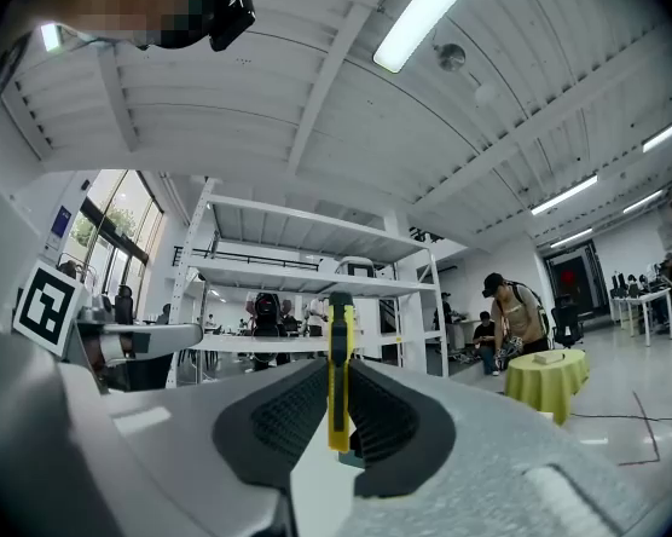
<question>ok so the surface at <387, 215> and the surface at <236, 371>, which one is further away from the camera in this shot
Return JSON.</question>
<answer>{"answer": "surface at <236, 371>"}</answer>
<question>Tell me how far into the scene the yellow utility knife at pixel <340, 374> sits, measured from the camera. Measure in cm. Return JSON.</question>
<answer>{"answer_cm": 10}</answer>
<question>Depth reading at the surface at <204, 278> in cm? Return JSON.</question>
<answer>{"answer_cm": 121}</answer>
